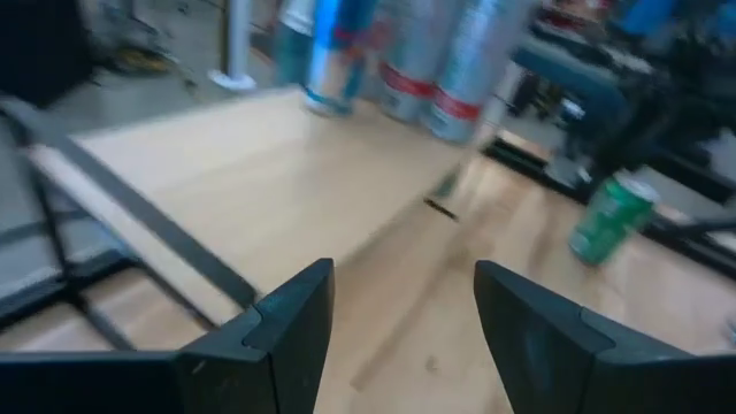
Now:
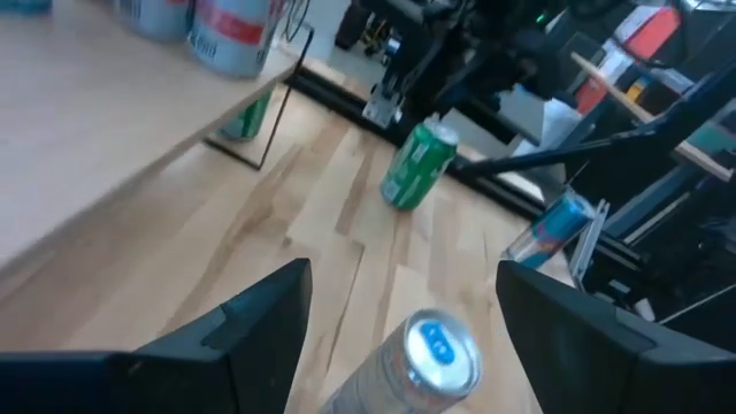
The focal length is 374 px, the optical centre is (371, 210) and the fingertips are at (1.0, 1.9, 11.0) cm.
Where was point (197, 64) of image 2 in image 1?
[429, 136]
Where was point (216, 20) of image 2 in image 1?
[448, 105]
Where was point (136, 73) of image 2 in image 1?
[397, 144]
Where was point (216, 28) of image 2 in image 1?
[447, 110]
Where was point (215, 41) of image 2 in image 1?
[445, 119]
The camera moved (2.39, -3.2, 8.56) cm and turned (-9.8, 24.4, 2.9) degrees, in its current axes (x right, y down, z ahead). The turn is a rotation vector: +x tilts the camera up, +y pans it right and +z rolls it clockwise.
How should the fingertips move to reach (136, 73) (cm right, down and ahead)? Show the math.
Same point in image 1: (397, 144)
Lens distortion: small
Corrected for the turn = (397, 144) rotated by (9.8, -24.4, -2.9) degrees = (223, 70)
Parallax in x = 223 - 136 = 87 px
Pixels from centre = 223 - 371 = -148 px
Depth = (focal length * move right - pixels from centre * move ahead) / parallax = (374 * 2.39 - (-148) * 8.56) / 87 = (893.86 - (-1266.88)) / 87 = 2160.74 / 87 = 24.8 cm
Right of the camera ~ -15.8 cm
Down from the camera ~ -9.2 cm
Offset = (right, down, depth) - fingertips = (-15.8, -9.2, 24.8) - (1.0, 1.9, 11.0) = (-16.8, -11.1, 13.8) cm
Between the fingers? no
